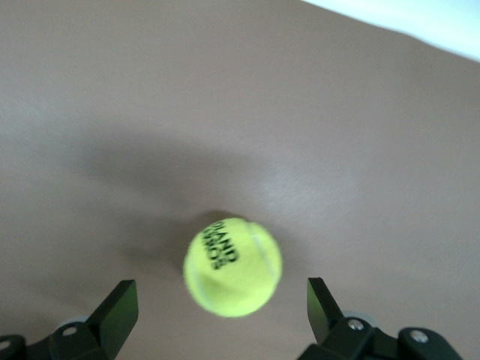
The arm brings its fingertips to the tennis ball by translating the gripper 0.005 m right, 0.006 m up and 0.019 m forward.
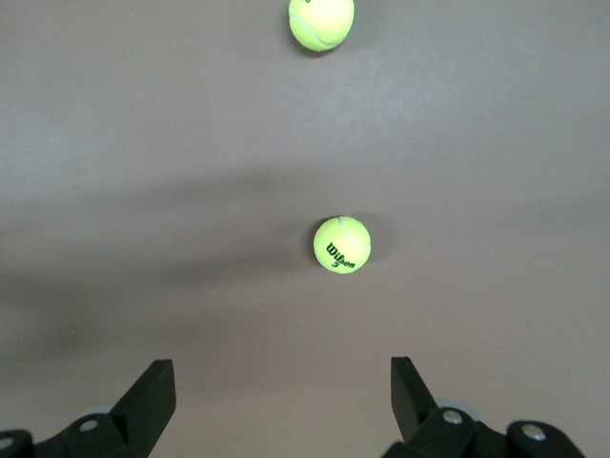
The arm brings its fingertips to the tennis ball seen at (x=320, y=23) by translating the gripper 0.026 m right, 0.240 m up and 0.229 m forward.
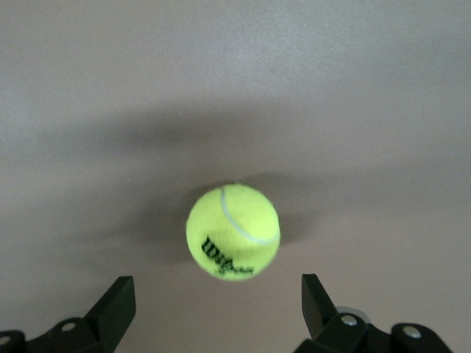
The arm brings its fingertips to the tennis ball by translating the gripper 0.008 m right, 0.025 m up and 0.026 m forward.
